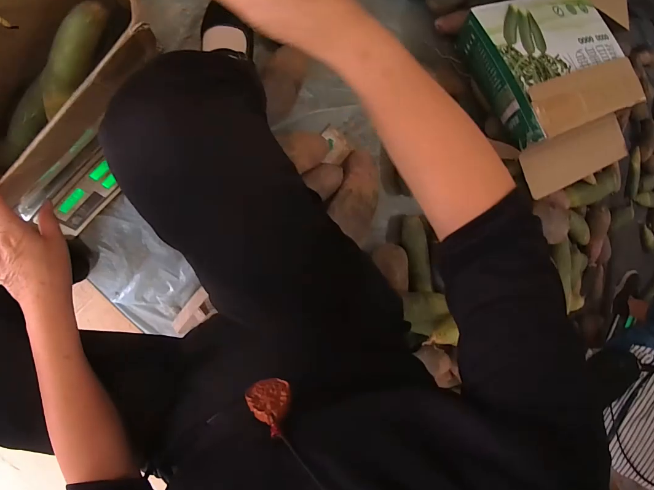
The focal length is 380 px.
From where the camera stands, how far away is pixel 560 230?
66.4 cm

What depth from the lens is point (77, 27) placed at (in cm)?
26.3

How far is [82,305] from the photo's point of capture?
24.78 inches

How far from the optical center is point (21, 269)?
0.798ft

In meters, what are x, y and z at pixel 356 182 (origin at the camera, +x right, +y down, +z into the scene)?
(0.053, -0.108, 0.649)

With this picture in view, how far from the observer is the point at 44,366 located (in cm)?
25.1

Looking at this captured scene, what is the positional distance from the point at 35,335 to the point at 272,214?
0.786 feet

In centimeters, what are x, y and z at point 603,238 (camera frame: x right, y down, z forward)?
(76.7, -1.7, 83.0)

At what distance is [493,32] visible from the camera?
54.1 centimetres

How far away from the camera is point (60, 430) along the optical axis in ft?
0.81

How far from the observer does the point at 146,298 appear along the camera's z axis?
0.66m

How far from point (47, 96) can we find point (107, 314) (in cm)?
46.0

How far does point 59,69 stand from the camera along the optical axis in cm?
29.3

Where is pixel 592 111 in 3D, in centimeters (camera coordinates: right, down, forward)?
(49.3, -23.6, 52.8)

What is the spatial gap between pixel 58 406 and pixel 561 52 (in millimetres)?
889
